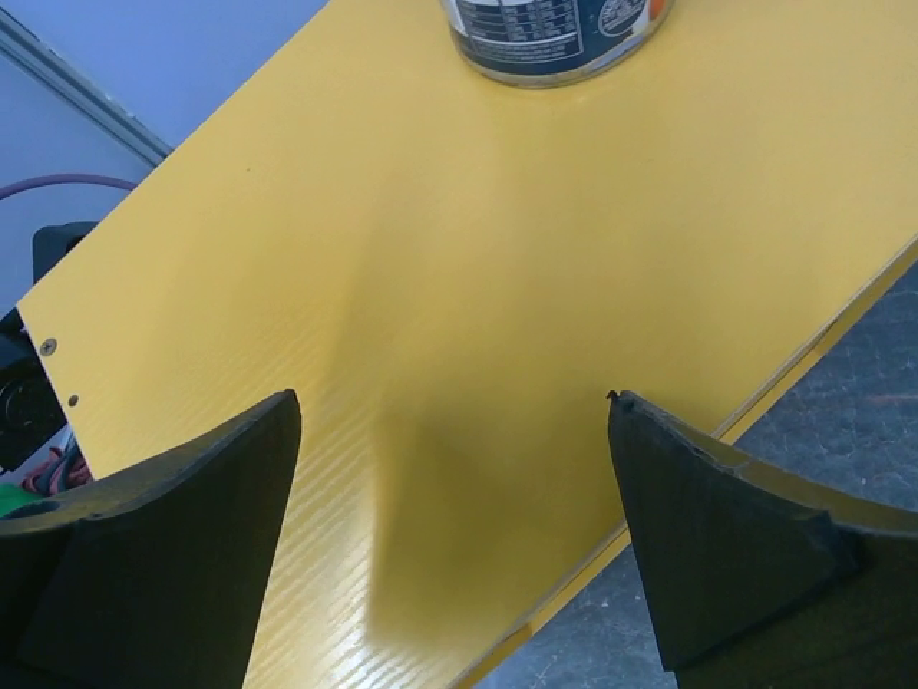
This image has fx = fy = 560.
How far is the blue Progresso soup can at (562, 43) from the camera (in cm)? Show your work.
Real size: about 6.2 cm
Endpoints: (456, 43), (641, 43)
Size in the image = 641 - 456 = 185 px
Distance from the camera = focal length * real size / size in the image = 560 * 6.2 / 185 = 18.8 cm
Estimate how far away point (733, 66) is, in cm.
17.6
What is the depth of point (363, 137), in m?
0.213
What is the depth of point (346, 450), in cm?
17.7
